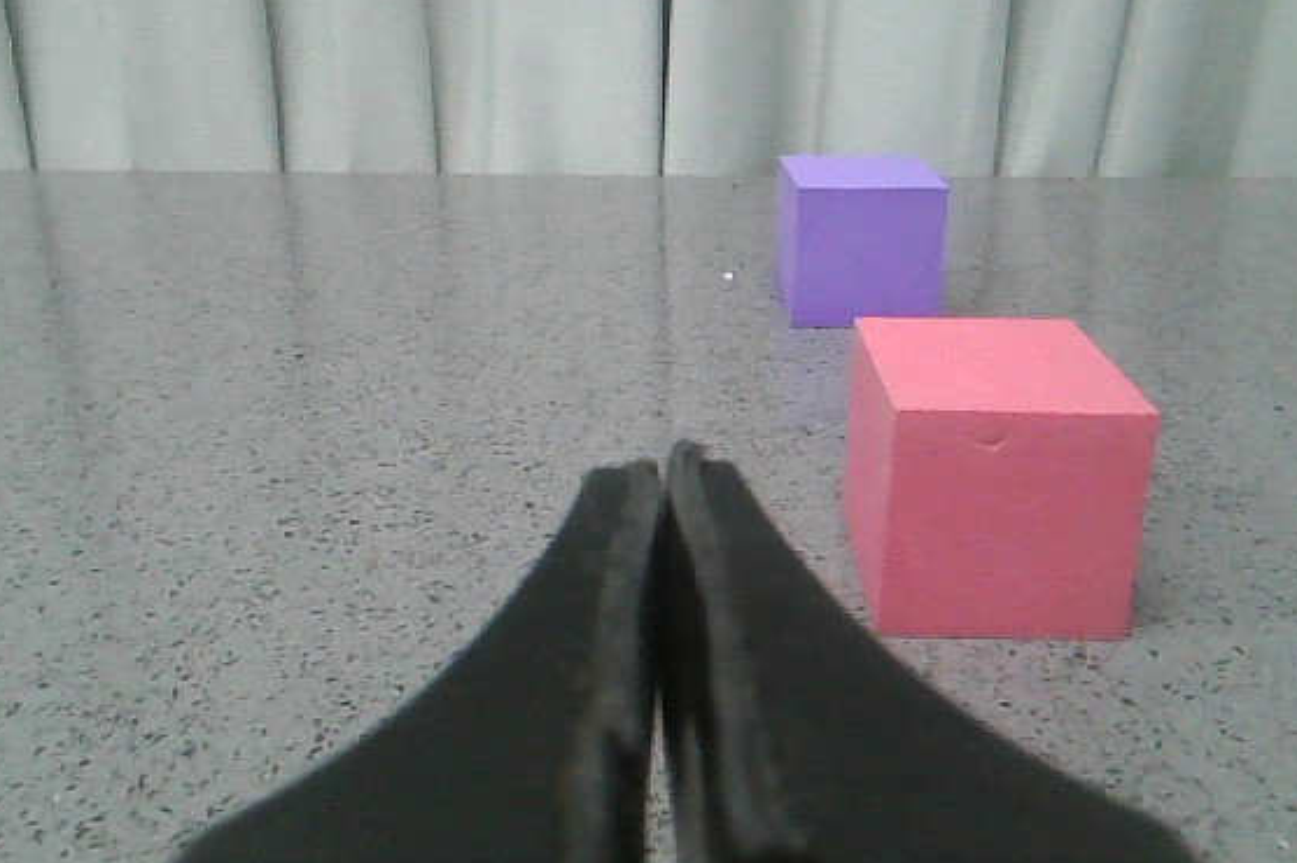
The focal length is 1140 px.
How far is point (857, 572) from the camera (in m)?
0.30
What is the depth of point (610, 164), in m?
0.72
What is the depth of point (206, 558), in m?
0.31
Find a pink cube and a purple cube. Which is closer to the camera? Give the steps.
Pink cube: pixel (1001, 441), depth ≈ 25.8 cm
Purple cube: pixel (861, 220), depth ≈ 45.6 cm
Compare the depths: 25.8 < 45.6
Closer: pink cube
